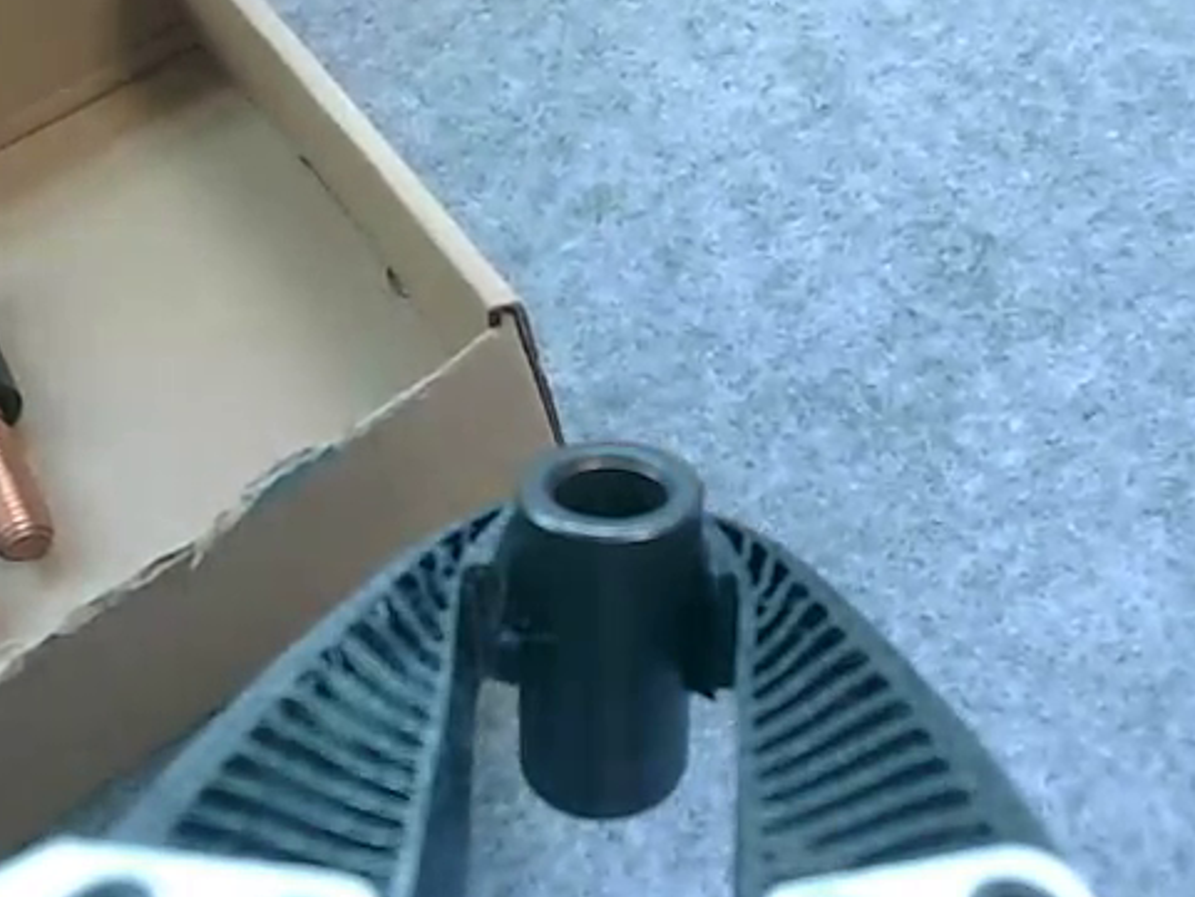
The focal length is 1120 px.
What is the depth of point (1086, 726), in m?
0.172
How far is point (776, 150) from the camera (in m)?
0.241
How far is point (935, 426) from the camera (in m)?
0.202
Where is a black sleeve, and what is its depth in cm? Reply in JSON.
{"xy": [602, 659], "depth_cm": 11.6}
